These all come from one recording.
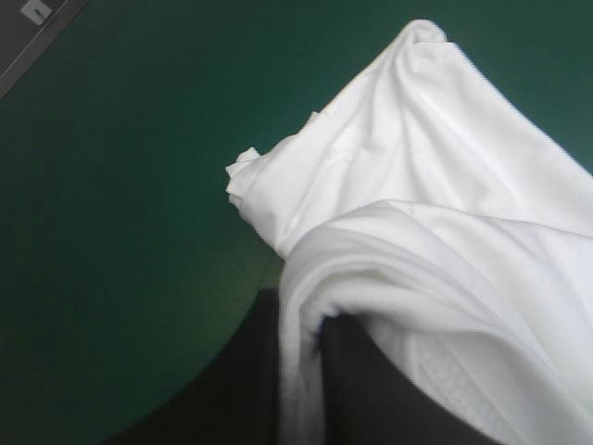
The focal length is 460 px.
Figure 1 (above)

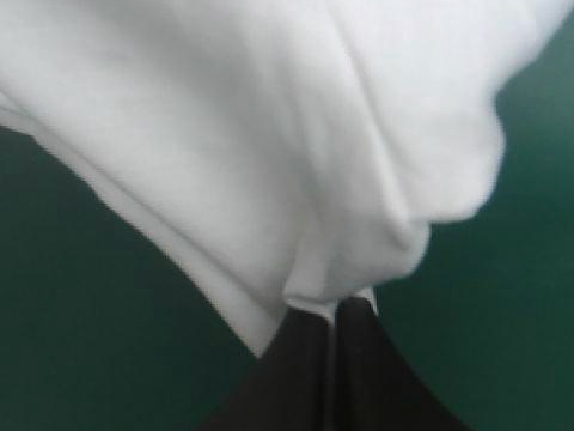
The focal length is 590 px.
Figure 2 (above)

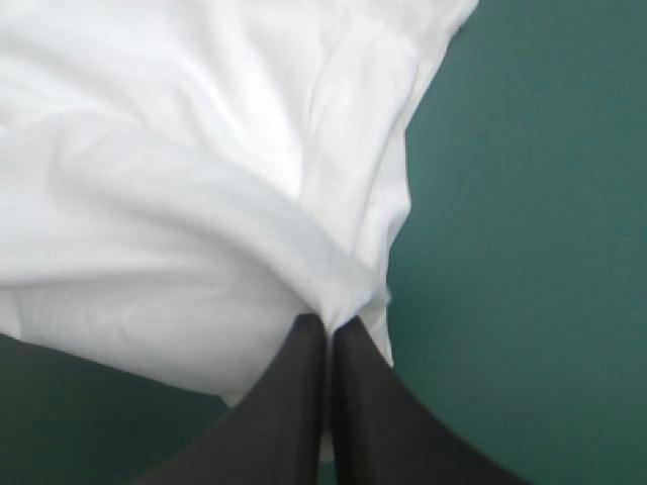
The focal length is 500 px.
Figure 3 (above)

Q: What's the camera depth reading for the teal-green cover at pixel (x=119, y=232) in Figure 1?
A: Around 40.0 centimeters.
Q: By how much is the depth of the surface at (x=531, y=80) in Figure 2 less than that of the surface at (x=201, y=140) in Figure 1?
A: 28.9 centimeters.
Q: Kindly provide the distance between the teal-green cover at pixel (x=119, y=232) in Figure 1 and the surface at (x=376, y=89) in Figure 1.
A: Around 24.7 centimeters.
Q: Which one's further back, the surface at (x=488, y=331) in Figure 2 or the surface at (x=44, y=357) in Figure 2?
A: The surface at (x=44, y=357) in Figure 2.
